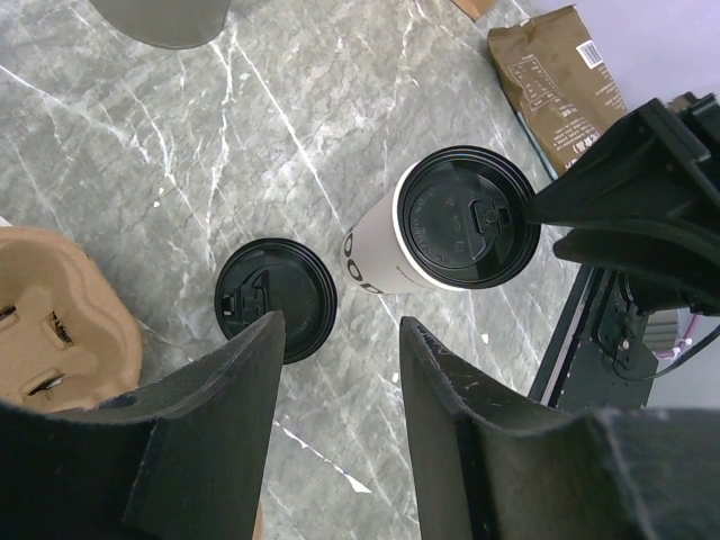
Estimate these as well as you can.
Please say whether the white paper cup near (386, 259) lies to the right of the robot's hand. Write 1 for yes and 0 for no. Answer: 1
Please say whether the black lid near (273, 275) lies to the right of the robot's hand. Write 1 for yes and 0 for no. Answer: 0
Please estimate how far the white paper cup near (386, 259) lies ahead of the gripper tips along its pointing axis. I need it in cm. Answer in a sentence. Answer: Along the gripper's pointing direction, the white paper cup near (386, 259) lies ahead of the fingertips by 10.9cm.
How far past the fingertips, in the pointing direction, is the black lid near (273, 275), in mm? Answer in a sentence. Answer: Ignoring sideways offset, the black lid near (273, 275) is ahead of the fingertips along the tool axis by 128mm.
